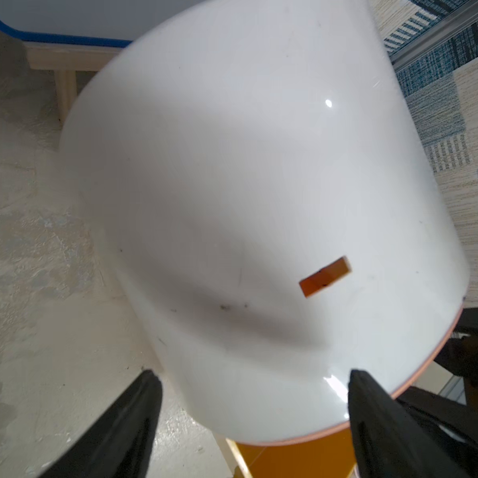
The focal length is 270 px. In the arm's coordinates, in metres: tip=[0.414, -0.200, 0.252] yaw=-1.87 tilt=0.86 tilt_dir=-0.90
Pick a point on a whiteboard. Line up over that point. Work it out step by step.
Whiteboard: pixel (79, 22)
Going straight down, the gripper lands at: (231, 369)
Error right in the image ≈ -0.078 m
Error up in the image ≈ 0.216 m
Image right, in the arm's axes = (cos(yaw), sin(yaw)) = (cos(-1.87), sin(-1.87)) = (-0.295, -0.956)
Image up, in the arm's axes = (-sin(yaw), cos(yaw)) = (0.956, -0.295)
Move = error right * image right + error up * image up = -0.078 * (-0.295, -0.956) + 0.216 * (0.956, -0.295) = (0.230, 0.011) m
New position = tip + move = (0.414, -0.200) + (0.230, 0.011) = (0.644, -0.189) m
Distance to move = sqrt(0.230^2 + 0.011^2) = 0.230 m
Already lined up (within 0.02 m)? 0.230 >= 0.02, so no
